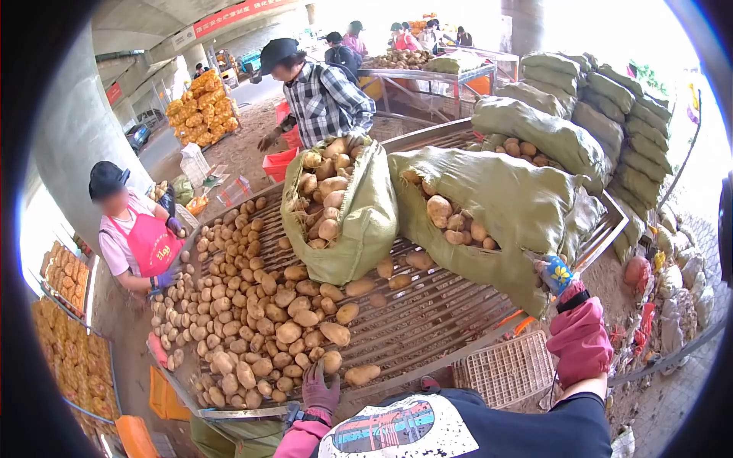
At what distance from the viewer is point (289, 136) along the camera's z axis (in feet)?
9.534

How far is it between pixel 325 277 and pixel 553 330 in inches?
25.63

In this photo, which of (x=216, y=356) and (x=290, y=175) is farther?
(x=290, y=175)

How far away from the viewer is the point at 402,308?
0.702 metres

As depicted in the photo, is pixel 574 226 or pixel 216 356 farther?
pixel 574 226

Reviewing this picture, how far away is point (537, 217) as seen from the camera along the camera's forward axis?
0.500 metres

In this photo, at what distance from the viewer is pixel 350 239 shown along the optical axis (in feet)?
2.118

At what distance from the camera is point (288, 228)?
72.8cm

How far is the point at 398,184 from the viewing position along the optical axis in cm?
79.0

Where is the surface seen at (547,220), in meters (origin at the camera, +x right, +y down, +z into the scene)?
(0.436, -0.021, 0.498)

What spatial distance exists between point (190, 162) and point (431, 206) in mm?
3798

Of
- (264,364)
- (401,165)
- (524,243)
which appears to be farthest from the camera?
(401,165)

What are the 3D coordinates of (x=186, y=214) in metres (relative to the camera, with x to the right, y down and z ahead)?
(-2.236, -0.162, 2.015)

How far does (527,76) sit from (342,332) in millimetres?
3299

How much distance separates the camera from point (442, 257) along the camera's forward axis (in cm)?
66.3

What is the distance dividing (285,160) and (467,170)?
1.617 m

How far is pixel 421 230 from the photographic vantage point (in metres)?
0.720

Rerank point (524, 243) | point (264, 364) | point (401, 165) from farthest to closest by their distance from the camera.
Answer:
point (401, 165) → point (264, 364) → point (524, 243)

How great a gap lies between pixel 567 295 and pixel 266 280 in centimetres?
88.4

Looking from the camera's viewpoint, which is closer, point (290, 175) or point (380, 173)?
point (380, 173)

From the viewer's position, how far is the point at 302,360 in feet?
1.925

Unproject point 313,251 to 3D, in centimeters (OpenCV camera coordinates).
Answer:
(-19.3, 6.5, 65.5)

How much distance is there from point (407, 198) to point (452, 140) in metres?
0.684
